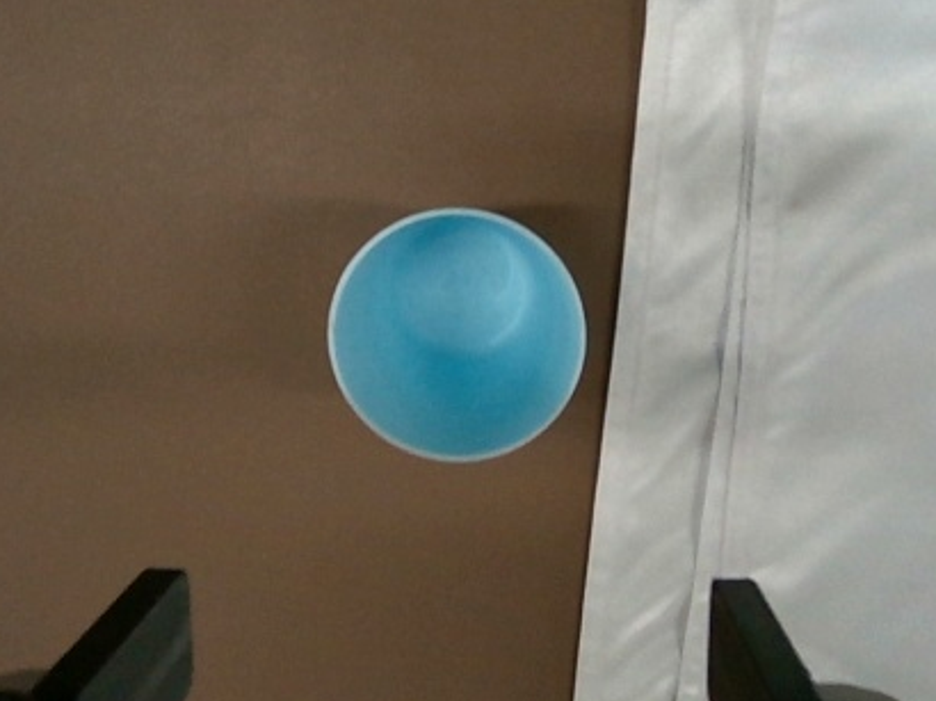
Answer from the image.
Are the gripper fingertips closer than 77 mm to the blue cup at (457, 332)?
No.

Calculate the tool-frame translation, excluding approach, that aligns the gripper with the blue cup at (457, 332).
Left: 9 mm / up: 28 mm.

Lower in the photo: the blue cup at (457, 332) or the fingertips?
The fingertips.

